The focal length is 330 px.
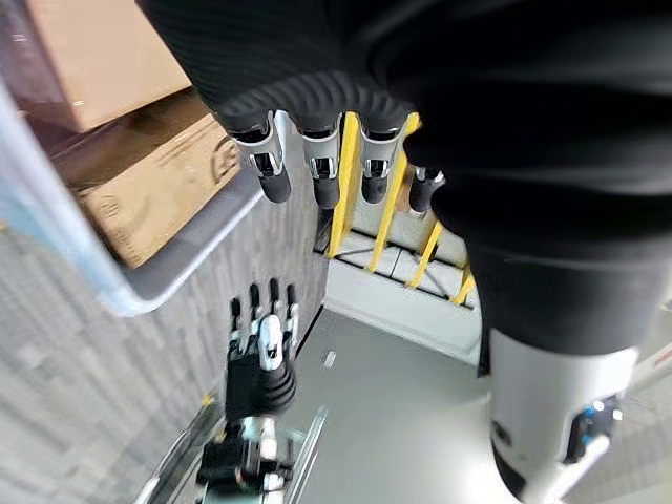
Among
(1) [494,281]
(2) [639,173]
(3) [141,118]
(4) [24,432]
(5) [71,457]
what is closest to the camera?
(2) [639,173]

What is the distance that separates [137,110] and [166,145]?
6.1 cm

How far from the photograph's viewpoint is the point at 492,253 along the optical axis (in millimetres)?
62

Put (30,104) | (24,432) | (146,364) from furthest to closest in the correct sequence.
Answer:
(146,364)
(24,432)
(30,104)

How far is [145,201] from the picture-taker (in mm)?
391

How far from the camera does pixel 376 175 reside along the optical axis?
0.561 feet

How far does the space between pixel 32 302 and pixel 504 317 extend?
0.887 metres

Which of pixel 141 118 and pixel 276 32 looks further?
pixel 141 118

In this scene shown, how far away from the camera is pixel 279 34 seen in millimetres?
62

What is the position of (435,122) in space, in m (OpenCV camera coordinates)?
(0.016, -0.027, 0.059)

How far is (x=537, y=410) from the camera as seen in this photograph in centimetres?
6.8

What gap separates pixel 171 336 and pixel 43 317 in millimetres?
419

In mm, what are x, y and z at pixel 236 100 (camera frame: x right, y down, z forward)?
(-27, -44, 84)

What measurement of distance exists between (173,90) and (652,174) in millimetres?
486

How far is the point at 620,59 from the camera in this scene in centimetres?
3.9

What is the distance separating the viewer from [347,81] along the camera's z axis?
0.241ft

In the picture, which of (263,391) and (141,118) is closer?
(263,391)

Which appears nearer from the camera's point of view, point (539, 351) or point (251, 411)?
point (539, 351)

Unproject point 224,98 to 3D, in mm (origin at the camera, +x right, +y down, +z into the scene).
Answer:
(-30, -44, 84)

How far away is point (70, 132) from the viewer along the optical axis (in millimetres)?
342

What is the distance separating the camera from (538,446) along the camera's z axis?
71 millimetres

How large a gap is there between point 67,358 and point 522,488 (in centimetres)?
98.3

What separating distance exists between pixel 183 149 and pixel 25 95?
149 millimetres
